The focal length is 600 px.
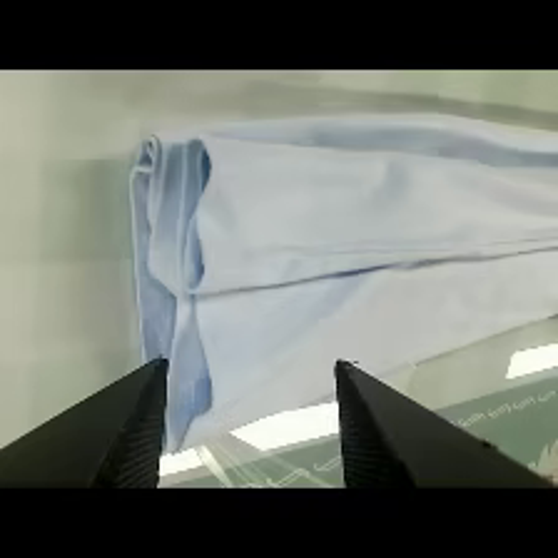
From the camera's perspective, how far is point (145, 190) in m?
0.234

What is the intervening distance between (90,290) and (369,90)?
15.8 centimetres

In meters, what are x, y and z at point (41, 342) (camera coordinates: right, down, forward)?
(-0.084, 0.021, 0.231)

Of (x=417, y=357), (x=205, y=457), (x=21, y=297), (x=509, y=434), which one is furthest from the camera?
(x=509, y=434)

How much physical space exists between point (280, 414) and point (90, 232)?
150mm

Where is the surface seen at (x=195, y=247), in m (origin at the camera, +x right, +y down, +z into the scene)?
(-0.028, -0.017, 0.256)

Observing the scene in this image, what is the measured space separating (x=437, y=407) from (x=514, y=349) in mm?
83

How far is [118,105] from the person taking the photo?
0.216 m

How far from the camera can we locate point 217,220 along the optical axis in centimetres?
25.7

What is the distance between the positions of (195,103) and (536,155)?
244 mm

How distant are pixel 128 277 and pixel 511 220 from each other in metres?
0.260

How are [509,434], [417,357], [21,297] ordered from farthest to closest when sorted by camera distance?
1. [509,434]
2. [417,357]
3. [21,297]

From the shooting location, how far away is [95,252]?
0.231 metres

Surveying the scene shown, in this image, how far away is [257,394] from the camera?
307 mm

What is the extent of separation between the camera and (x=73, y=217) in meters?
0.221

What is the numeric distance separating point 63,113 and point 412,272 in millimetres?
215

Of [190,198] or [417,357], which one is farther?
[417,357]

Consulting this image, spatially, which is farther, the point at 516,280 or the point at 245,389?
the point at 516,280

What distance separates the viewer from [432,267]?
1.163 ft

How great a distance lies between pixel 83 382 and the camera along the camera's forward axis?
0.247 metres

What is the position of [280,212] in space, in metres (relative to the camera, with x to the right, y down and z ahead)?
(0.009, -0.035, 0.275)

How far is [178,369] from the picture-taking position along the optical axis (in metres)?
0.272

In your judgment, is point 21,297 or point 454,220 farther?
point 454,220
